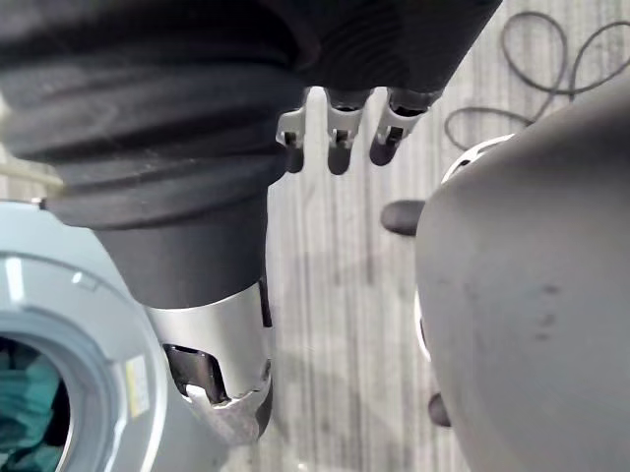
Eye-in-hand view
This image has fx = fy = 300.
camera to pixel (64,162) distance pls
Report lengths in centimetres. 5.0 centimeters
Q: distance between pixel (125,335) and pixel (569,435)? Report lengths in centimetres. 53.6 centimeters
Find the distance between pixel (64,162) and pixel (434,437). Report lengths in centimetres. 69.0 centimeters
How far is pixel (468,342) located from pixel (127,275)? Report lengths in centimetres. 9.4 centimeters
